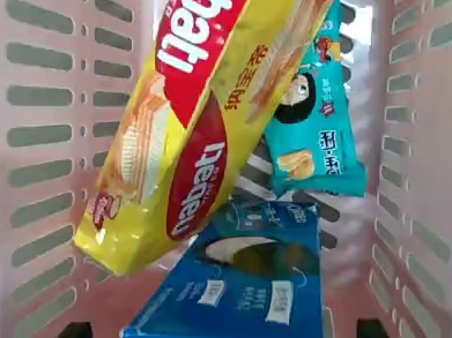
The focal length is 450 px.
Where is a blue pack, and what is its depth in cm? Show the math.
Pixel: (229, 332)
Edges: (127, 326), (323, 319)
Span in the image = √((323 - 127)² + (326 - 319)²) = 196 px
Actual span ≈ 5.9 cm
Distance = focal length × actual span / span in the image = 450 × 5.9 / 196 = 13.5 cm
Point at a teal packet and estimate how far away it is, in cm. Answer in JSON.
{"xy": [317, 125], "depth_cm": 25.0}
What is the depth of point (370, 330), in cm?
12.7
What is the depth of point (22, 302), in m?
0.190
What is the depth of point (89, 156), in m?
0.238
